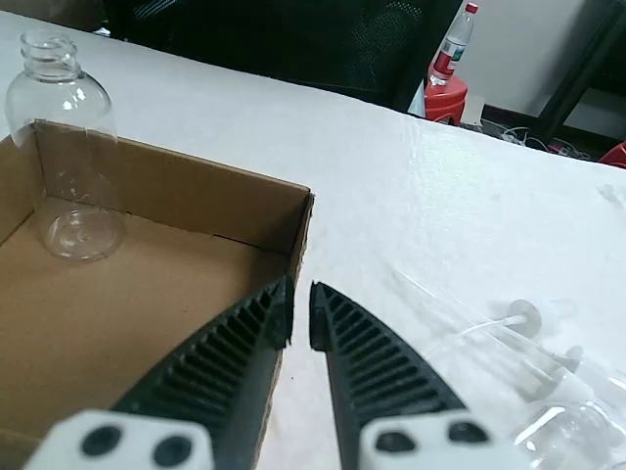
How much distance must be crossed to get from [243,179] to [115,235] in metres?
0.078

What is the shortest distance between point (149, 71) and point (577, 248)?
401 mm

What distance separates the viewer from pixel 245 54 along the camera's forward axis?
513mm

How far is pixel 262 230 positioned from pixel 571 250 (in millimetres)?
241

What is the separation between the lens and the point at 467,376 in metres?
0.241

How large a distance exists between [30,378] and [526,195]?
1.225ft

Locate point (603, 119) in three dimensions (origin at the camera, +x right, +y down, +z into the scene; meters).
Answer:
(1.022, -0.378, 1.542)

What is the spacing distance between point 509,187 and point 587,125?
146.7 centimetres

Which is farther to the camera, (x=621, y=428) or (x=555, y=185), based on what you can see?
(x=555, y=185)

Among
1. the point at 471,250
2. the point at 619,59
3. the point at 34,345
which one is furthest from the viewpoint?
the point at 619,59

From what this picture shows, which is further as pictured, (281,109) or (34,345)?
(281,109)

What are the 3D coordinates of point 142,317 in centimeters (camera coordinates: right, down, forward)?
(-8.3, 4.4, 22.2)

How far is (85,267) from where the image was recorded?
0.236 meters

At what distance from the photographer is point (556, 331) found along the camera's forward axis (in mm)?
274

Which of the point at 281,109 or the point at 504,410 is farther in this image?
the point at 281,109

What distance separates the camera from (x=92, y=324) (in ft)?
0.703

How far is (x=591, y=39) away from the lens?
4.500 feet

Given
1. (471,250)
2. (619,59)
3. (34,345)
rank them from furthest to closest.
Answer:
(619,59)
(471,250)
(34,345)

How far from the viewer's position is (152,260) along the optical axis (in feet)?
0.813

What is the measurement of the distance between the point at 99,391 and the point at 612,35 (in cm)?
162.4

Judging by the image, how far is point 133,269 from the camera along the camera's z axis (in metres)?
0.241

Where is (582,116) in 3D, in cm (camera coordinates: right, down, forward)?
(95.1, -39.3, 155.1)

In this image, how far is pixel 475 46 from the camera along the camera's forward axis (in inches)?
57.43
